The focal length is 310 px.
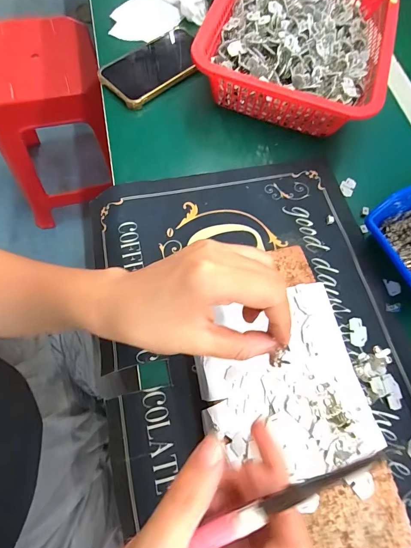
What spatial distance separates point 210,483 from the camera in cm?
14.9

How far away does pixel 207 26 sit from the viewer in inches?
13.64

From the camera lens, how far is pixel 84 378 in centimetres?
40.7

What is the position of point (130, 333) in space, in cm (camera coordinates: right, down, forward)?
(-4.5, 3.5, 18.8)

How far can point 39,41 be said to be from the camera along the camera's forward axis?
2.588ft

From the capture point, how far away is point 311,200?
0.36m

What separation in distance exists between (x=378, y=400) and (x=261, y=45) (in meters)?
0.40

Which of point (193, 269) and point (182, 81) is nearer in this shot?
point (193, 269)

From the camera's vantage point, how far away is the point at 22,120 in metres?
0.75

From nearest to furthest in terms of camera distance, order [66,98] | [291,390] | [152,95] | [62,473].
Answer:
[291,390] < [62,473] < [152,95] < [66,98]

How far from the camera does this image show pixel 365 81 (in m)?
0.36

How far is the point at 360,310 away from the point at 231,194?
0.18m

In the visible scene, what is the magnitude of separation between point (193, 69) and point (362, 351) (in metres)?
0.39

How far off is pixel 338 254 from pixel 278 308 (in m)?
0.20

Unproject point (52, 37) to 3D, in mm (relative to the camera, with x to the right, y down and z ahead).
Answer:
(-401, -623, 799)

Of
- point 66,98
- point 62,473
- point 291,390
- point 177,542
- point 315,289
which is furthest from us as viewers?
point 66,98

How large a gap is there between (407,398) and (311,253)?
15.8 cm

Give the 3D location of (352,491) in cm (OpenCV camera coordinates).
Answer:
(10.1, 14.7, 21.9)

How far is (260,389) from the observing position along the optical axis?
0.23 metres

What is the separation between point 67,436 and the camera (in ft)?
1.16

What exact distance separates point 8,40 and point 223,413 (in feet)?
3.42

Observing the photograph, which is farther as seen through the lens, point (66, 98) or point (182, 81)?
point (66, 98)

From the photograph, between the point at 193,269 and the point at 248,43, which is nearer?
the point at 193,269
